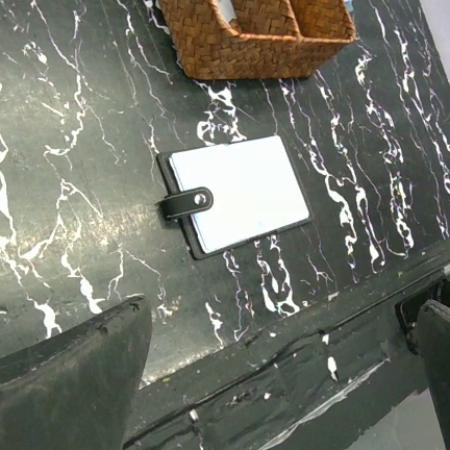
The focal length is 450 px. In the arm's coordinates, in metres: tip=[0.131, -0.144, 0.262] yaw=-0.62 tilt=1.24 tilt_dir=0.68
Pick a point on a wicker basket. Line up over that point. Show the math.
Wicker basket: at (283, 36)
Where the gripper would land: (81, 348)
Error right in the image ≈ 0.127 m
Error up in the image ≈ 0.295 m
Image right, in the arm's axes = (cos(yaw), sin(yaw)) = (cos(-0.62), sin(-0.62)) = (0.814, -0.581)
Image up, in the arm's axes = (-sin(yaw), cos(yaw)) = (0.581, 0.814)
Move = error right × image right + error up × image up = 0.127 × (0.814, -0.581) + 0.295 × (0.581, 0.814) = (0.275, 0.166) m
Goal = tip + move = (0.131, -0.144) + (0.275, 0.166) = (0.406, 0.022) m
Length of the move = √(0.275² + 0.166²) = 0.321 m
Already lined up (within 0.02 m)? 0.321 ≥ 0.02, so no
